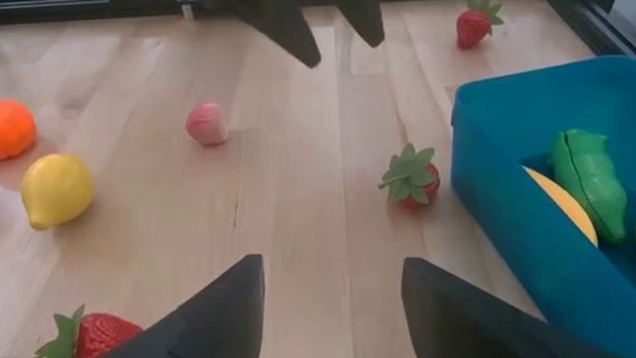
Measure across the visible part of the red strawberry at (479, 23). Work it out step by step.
Real size ≈ 4.6 cm
Endpoints: (457, 23), (502, 23)
Size in the image = 502 - 457 = 45 px
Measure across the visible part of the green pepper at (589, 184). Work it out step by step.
Real size ≈ 7.5 cm
Endpoints: (570, 131), (610, 242)
Size in the image = √((610 - 570)² + (242 - 131)²) = 118 px
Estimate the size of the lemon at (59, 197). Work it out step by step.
Real size ≈ 4.6 cm
Endpoints: (47, 155), (67, 222)
Size in the image = √((67 - 47)² + (222 - 155)²) = 70 px
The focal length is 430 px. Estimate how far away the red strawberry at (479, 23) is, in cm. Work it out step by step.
Depth = focal length · real size / size in the image = 430 · 4.6 / 45 = 44.0 cm
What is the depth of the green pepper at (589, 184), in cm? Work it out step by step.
Depth = focal length · real size / size in the image = 430 · 7.5 / 118 = 27.3 cm
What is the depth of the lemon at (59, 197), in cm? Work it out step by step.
Depth = focal length · real size / size in the image = 430 · 4.6 / 70 = 28.3 cm
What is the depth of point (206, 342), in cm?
6.4
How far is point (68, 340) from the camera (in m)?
0.21
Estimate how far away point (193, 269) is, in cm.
26.9
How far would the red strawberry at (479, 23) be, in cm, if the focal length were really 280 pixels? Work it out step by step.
Depth = focal length · real size / size in the image = 280 · 4.6 / 45 = 28.6 cm
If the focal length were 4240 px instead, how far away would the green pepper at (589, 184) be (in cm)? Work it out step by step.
Depth = focal length · real size / size in the image = 4240 · 7.5 / 118 = 269.5 cm
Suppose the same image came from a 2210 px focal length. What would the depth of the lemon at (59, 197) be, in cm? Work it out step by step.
Depth = focal length · real size / size in the image = 2210 · 4.6 / 70 = 145.2 cm
